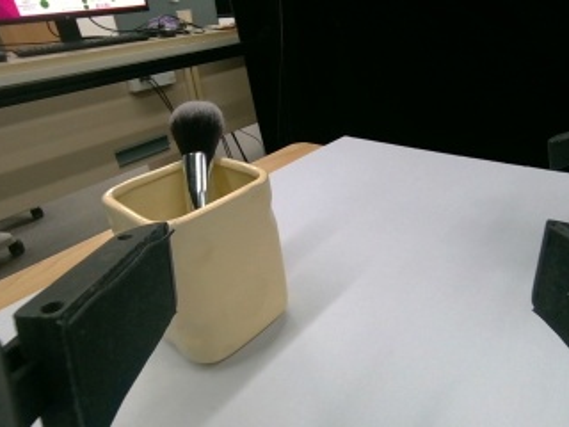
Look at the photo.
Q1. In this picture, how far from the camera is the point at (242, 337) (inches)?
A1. From the viewpoint of this photo, the point at (242, 337) is 10 inches away.

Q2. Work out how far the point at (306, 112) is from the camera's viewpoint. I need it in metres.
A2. Looking through the camera, the point at (306, 112) is about 1.53 metres away.

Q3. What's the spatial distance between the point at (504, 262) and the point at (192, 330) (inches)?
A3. Straight-line distance, the point at (504, 262) to the point at (192, 330): 9 inches.

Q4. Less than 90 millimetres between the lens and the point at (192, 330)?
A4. No.

